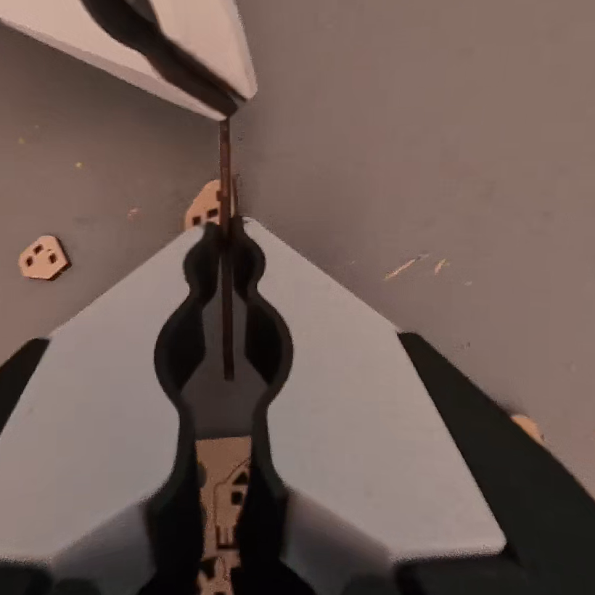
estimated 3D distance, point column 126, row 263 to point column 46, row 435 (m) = 0.131
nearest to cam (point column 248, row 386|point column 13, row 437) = point column 13, row 437
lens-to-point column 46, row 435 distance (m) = 0.075
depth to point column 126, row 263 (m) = 0.200
